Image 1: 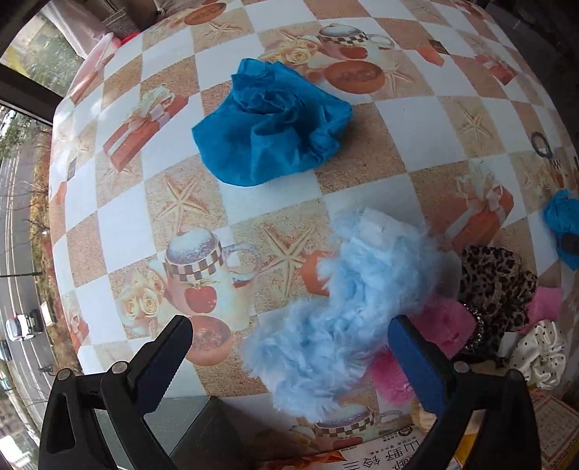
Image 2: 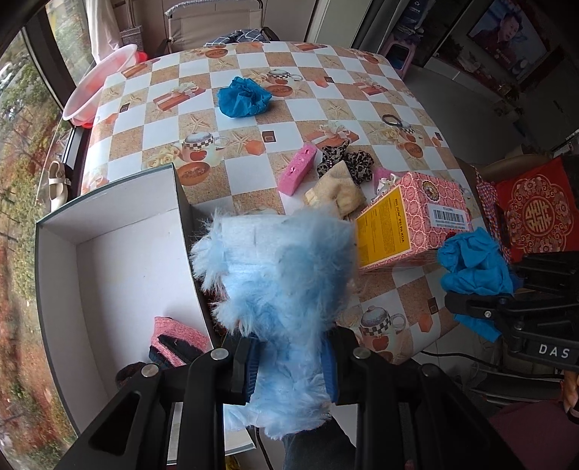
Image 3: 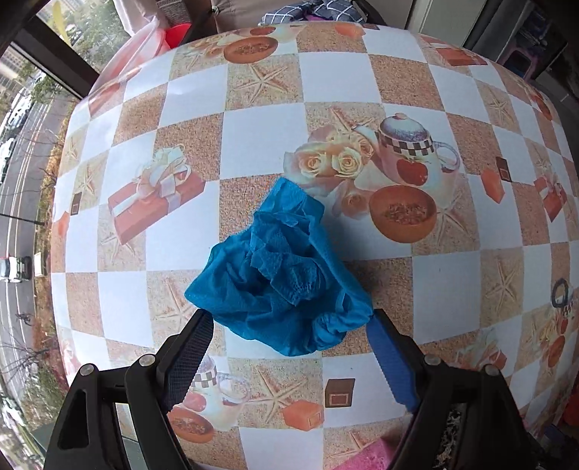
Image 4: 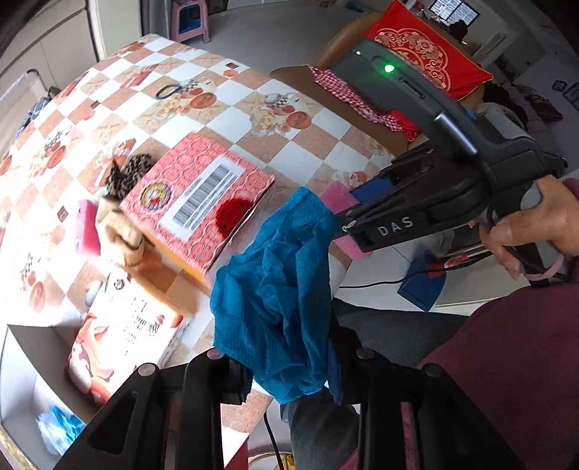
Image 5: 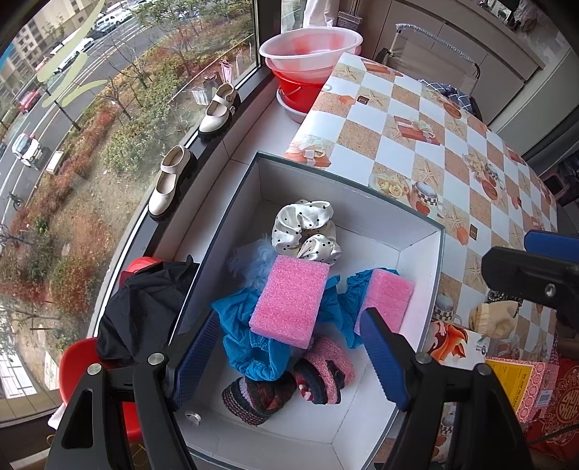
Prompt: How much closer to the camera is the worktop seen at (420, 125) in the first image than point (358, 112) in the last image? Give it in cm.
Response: 21.8 cm.

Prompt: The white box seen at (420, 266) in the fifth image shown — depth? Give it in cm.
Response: Approximately 22.1 cm.

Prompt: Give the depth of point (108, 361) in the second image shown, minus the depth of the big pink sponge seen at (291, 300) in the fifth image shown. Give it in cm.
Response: 3.4 cm.

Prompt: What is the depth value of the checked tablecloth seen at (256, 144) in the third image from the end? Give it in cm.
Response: Approximately 16.3 cm.

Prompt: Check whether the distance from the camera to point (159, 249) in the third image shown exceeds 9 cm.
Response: Yes.

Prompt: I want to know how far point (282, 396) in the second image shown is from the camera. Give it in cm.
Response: Approximately 9.2 cm.

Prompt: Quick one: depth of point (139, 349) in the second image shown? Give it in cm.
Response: Approximately 22.2 cm.

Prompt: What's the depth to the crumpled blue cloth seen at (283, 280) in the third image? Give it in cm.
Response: Approximately 10.8 cm.

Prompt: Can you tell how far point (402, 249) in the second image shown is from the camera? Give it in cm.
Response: Approximately 20.4 cm.

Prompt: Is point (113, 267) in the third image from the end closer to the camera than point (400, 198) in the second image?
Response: Yes.

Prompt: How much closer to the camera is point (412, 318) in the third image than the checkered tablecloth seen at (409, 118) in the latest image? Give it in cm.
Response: 23.2 cm.

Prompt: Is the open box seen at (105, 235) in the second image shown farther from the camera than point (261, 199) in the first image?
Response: Yes.

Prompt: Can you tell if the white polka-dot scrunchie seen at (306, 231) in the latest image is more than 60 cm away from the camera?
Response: No.

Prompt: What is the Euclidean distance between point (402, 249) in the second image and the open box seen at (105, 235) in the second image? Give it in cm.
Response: Approximately 37.2 cm.

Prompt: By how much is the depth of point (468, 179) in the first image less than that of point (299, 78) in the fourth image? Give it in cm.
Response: 45.6 cm.

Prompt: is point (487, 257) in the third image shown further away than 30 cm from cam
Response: No.

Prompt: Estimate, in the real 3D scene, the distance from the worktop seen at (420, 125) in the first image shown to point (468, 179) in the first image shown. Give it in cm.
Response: Approximately 5.4 cm.

